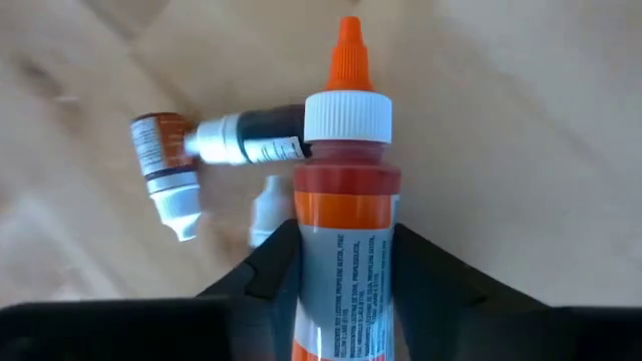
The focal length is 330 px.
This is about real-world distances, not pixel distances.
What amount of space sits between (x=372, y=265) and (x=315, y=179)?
0.091 ft

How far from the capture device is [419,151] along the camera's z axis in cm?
11.4

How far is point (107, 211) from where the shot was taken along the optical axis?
0.141m

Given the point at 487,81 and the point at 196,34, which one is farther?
the point at 196,34

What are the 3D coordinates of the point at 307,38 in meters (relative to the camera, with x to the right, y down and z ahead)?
(-0.006, -0.054, 0.121)

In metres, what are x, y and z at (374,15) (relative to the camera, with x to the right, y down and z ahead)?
(0.018, -0.060, 0.116)

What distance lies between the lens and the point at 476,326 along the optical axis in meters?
0.056

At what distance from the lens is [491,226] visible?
0.111 metres

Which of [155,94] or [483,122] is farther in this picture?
[155,94]

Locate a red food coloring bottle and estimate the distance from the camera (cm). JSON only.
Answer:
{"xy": [345, 171], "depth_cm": 8.6}

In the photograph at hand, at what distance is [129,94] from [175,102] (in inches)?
0.86

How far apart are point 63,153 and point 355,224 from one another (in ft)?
0.458

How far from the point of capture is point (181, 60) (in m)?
0.131

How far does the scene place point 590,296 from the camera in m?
0.106

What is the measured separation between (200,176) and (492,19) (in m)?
0.121

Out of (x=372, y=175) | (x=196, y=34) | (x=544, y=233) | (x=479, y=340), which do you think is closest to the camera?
(x=479, y=340)

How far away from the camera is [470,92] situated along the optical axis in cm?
11.0

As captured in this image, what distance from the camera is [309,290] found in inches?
3.50
